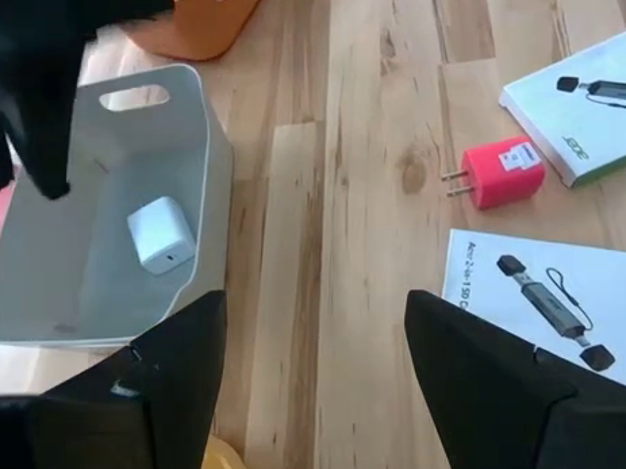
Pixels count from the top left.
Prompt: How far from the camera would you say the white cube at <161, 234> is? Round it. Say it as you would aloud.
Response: Thirty-two centimetres.

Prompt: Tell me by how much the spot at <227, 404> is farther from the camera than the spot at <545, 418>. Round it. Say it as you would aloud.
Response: Twenty-three centimetres.

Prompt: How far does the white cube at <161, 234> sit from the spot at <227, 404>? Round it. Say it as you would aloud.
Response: Thirteen centimetres.

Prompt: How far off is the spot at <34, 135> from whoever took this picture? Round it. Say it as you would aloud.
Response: Nineteen centimetres.

